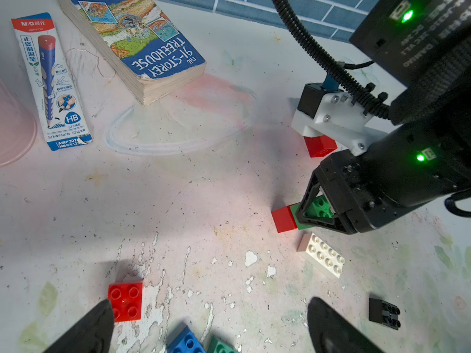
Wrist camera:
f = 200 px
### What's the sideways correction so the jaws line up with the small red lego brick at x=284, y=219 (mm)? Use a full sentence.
To line the gripper up with the small red lego brick at x=284, y=219, it needs to move 107 millimetres to the right.

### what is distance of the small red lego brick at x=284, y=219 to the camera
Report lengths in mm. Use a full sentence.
The distance from the camera to the small red lego brick at x=284, y=219 is 285 millimetres.

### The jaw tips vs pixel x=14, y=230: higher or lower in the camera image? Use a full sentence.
The jaw tips are lower in the camera image.

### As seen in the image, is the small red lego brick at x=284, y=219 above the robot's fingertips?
Yes.

